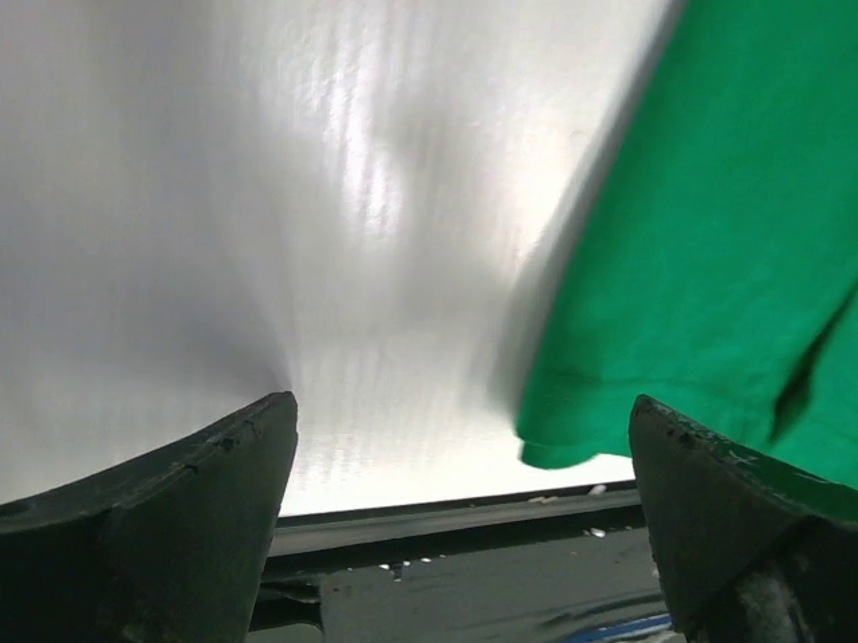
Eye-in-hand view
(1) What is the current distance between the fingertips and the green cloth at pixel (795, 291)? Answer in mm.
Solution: Roughly 131mm.
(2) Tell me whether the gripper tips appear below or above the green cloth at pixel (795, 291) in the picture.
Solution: Below.
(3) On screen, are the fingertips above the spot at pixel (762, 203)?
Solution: No.
